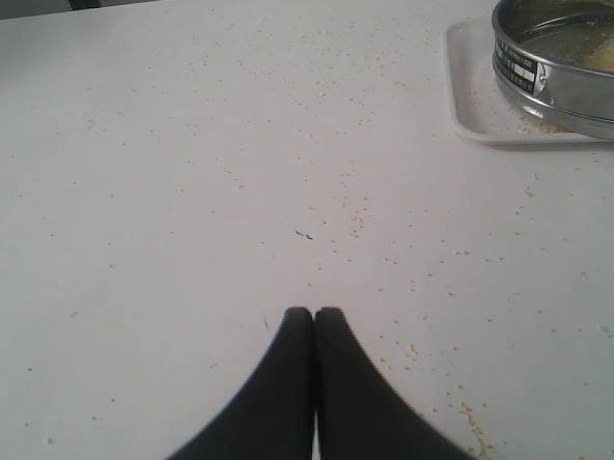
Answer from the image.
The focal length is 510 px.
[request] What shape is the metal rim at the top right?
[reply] Round, like a ring
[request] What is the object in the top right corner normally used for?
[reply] Sifting or straining material
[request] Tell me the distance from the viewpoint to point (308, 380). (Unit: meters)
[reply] ~0.087 m
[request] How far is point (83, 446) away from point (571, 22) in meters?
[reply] ~0.494 m
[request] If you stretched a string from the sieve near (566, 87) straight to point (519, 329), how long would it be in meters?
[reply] ~0.176 m
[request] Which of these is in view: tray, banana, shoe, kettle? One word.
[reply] Tray
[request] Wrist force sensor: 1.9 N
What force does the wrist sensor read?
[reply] 1.9 N
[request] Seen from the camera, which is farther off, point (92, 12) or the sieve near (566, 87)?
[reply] point (92, 12)
